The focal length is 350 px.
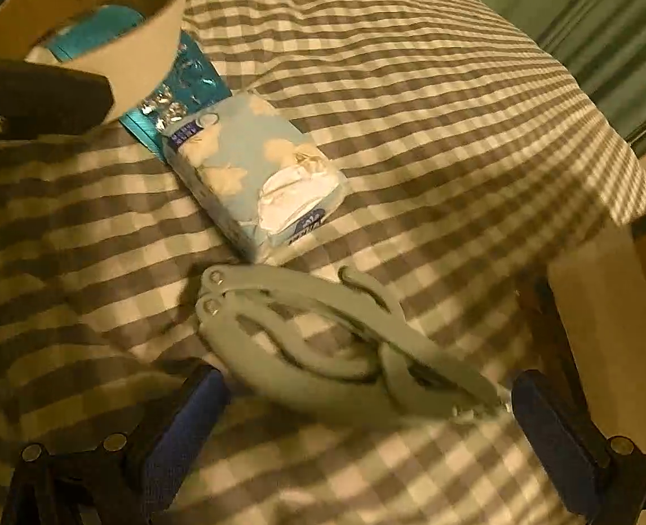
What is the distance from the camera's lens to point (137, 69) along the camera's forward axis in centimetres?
8.3

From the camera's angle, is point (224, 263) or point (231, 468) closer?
point (231, 468)

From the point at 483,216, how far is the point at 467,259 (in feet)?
0.119

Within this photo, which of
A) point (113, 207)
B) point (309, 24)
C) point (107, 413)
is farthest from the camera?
point (309, 24)

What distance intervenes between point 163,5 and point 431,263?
0.161 m

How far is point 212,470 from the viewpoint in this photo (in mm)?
95

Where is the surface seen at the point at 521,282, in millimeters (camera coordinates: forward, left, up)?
(159, -102, -10)

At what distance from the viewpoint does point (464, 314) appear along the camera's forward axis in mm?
143

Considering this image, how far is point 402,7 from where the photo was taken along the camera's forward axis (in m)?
0.265

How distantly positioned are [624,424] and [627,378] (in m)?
0.024

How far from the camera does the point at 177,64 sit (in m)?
0.148

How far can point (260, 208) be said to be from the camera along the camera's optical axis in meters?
0.123

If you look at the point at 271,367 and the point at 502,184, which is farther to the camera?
the point at 502,184

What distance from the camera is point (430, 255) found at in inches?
6.09

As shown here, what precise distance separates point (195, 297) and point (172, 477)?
0.068m

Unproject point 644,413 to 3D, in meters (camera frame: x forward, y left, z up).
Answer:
(0.086, -0.129, -0.063)

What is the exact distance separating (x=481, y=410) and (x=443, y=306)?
49 mm

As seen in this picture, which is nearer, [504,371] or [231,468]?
[231,468]

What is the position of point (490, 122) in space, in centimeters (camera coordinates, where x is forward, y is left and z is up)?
(22.3, -12.2, 10.7)

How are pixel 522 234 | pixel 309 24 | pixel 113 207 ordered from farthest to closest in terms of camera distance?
pixel 309 24
pixel 522 234
pixel 113 207

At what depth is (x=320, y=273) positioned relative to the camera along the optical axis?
139 millimetres

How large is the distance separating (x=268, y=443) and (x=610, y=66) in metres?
2.196

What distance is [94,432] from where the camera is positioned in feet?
0.280
